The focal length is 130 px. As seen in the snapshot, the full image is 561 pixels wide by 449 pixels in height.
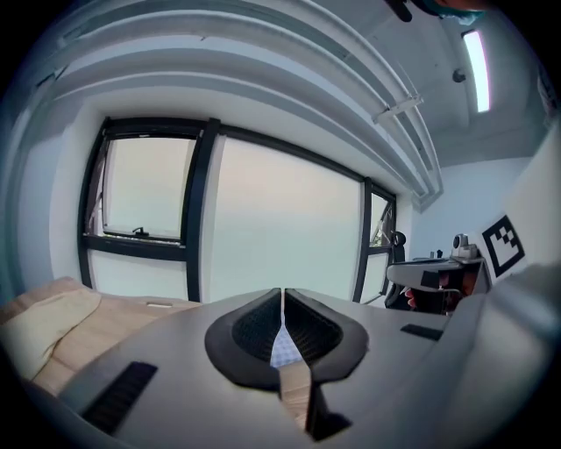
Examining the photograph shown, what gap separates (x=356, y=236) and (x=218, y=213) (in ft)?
4.821

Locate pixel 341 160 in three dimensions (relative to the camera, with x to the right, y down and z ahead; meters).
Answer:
(0.589, -0.638, 1.163)

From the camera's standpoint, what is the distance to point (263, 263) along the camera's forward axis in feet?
3.237

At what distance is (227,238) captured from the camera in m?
0.877

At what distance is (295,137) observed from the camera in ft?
2.995

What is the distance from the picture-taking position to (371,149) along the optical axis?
106.1 centimetres

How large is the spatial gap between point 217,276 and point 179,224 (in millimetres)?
452

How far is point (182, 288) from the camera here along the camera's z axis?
0.708 metres

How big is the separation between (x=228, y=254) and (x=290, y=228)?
52.2 centimetres

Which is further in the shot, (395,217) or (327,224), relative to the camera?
(395,217)

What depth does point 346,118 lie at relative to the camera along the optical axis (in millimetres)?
860

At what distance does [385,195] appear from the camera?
5.499 ft

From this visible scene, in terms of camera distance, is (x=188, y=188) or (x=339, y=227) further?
(x=339, y=227)

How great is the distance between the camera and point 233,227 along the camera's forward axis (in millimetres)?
894

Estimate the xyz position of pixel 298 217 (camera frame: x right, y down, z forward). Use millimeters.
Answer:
(145, -66, 1113)

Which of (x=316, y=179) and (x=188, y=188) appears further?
(x=316, y=179)

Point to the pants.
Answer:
(283, 352)

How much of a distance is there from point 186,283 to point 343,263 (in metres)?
1.464
